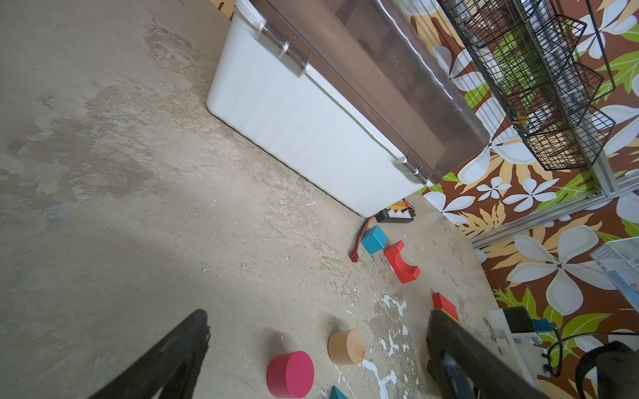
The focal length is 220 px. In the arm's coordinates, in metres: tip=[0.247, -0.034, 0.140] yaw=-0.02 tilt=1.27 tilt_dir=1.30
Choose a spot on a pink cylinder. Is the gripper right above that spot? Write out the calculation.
Pink cylinder: pixel (291, 370)
Spot straight below the gripper: (204, 363)
Offset right in the picture ≈ 0.061 m
Offset up in the picture ≈ -0.003 m
Picture right, in the arm's axes = (cos(yaw), sin(yaw)) = (cos(-0.02), sin(-0.02)) = (1.000, -0.020)
Picture up, in the arm's axes = (-sin(yaw), cos(yaw)) = (0.020, 1.000)
Move = offset right × picture right + offset up × picture up = 0.061 × (1.000, -0.020) + (-0.003) × (0.020, 1.000) = (0.061, -0.004) m
Target = tip + move = (0.247, -0.034) + (0.061, -0.004) = (0.308, -0.038) m
Distance to move = √(0.061² + (-0.004)²) = 0.061 m
Lined up (within 0.02 m)? 0.061 ≥ 0.02, so no
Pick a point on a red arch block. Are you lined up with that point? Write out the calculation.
Red arch block: pixel (407, 272)
Spot straight below the gripper: (204, 363)
Offset right in the picture ≈ 0.302 m
Offset up in the picture ≈ 0.143 m
Picture right, in the arm's axes = (cos(yaw), sin(yaw)) = (cos(-0.02), sin(-0.02)) = (1.000, -0.020)
Picture up, in the arm's axes = (-sin(yaw), cos(yaw)) = (0.020, 1.000)
Move = offset right × picture right + offset up × picture up = 0.302 × (1.000, -0.020) + 0.143 × (0.020, 1.000) = (0.305, 0.137) m
Target = tip + move = (0.247, -0.034) + (0.305, 0.137) = (0.552, 0.103) m
Distance to move = √(0.305² + 0.137²) = 0.334 m
Lined up (within 0.02 m)? 0.334 ≥ 0.02, so no
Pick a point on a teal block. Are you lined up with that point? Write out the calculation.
Teal block: pixel (373, 240)
Spot straight below the gripper: (204, 363)
Offset right in the picture ≈ 0.211 m
Offset up in the picture ≈ 0.167 m
Picture right, in the arm's axes = (cos(yaw), sin(yaw)) = (cos(-0.02), sin(-0.02)) = (1.000, -0.020)
Picture up, in the arm's axes = (-sin(yaw), cos(yaw)) = (0.020, 1.000)
Move = offset right × picture right + offset up × picture up = 0.211 × (1.000, -0.020) + 0.167 × (0.020, 1.000) = (0.214, 0.163) m
Target = tip + move = (0.247, -0.034) + (0.214, 0.163) = (0.461, 0.129) m
Distance to move = √(0.214² + 0.163²) = 0.269 m
Lined up (within 0.02 m)? 0.269 ≥ 0.02, so no
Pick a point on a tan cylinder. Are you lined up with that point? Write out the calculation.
Tan cylinder: pixel (347, 344)
Spot straight below the gripper: (204, 363)
Offset right in the picture ≈ 0.127 m
Offset up in the picture ≈ 0.021 m
Picture right, in the arm's axes = (cos(yaw), sin(yaw)) = (cos(-0.02), sin(-0.02)) = (1.000, -0.020)
Picture up, in the arm's axes = (-sin(yaw), cos(yaw)) = (0.020, 1.000)
Move = offset right × picture right + offset up × picture up = 0.127 × (1.000, -0.020) + 0.021 × (0.020, 1.000) = (0.127, 0.018) m
Target = tip + move = (0.247, -0.034) + (0.127, 0.018) = (0.374, -0.016) m
Distance to move = √(0.127² + 0.018²) = 0.128 m
Lined up (within 0.02 m)? 0.128 ≥ 0.02, so no
